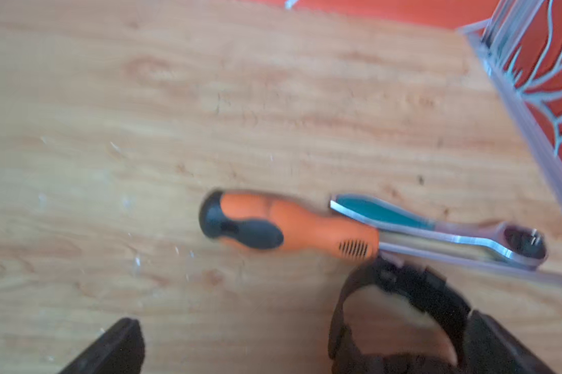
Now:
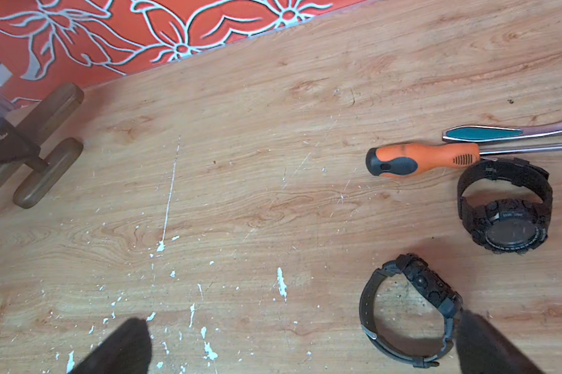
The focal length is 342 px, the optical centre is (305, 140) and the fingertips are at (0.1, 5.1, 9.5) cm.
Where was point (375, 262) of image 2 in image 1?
out of view
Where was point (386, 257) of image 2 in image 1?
out of view
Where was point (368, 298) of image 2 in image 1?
out of view
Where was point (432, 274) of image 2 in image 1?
out of view
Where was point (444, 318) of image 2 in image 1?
out of view
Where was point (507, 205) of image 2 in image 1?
[424, 370]
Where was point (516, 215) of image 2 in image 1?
out of view
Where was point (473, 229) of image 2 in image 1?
out of view
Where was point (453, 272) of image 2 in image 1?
out of view
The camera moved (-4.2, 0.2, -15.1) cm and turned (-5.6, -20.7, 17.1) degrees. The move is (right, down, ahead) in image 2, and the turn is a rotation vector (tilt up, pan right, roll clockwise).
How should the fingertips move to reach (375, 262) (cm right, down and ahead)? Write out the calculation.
Same point in image 1: out of view, so can't triangulate
Depth ≈ 32.8 cm
Right of the camera ≈ 6.8 cm
Down from the camera ≈ 11.0 cm
From the fingertips = (right, down, depth) - fingertips = (6.8, 11.0, 32.8) - (0.1, 5.1, 9.5) = (6.7, 5.9, 23.3) cm
Would closing now pinch that exact spot? no
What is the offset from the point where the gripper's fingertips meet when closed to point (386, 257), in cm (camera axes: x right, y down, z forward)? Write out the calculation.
Same point in image 1: out of view, so can't triangulate
Depth ≈ 32.7 cm
Right of the camera ≈ 7.8 cm
Down from the camera ≈ 10.4 cm
From the fingertips = (right, down, depth) - fingertips = (7.8, 10.4, 32.7) - (0.1, 5.1, 9.5) = (7.7, 5.3, 23.2) cm
Would closing now pinch that exact spot? no
